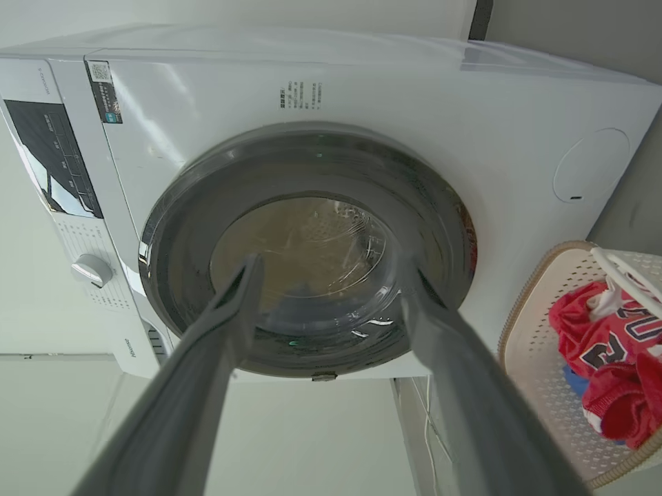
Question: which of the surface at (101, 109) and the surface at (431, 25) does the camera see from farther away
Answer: the surface at (431, 25)

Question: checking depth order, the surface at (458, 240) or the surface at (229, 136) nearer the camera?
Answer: the surface at (229, 136)

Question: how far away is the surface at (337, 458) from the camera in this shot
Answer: approximately 126.4 centimetres

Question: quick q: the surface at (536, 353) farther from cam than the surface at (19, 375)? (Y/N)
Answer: N

